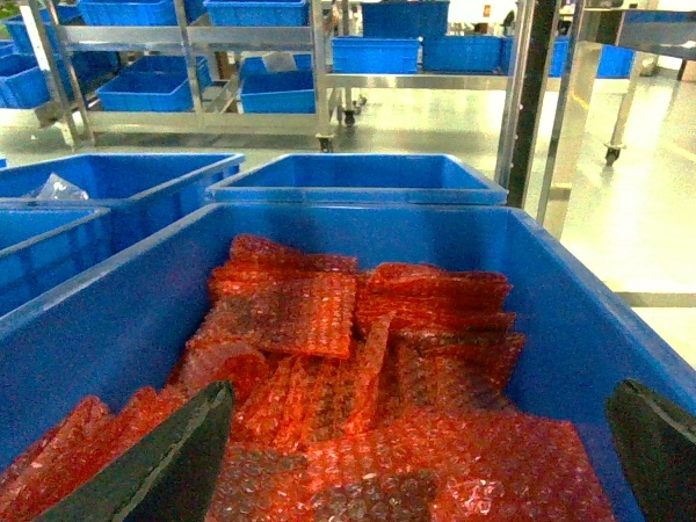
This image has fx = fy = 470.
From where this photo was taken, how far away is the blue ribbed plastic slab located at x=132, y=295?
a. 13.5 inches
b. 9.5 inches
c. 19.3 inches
a.

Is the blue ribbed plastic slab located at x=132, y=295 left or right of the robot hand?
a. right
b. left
b.

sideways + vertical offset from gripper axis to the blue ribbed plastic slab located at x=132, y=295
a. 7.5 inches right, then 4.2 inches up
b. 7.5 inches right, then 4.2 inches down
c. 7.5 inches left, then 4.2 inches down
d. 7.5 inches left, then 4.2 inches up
c.

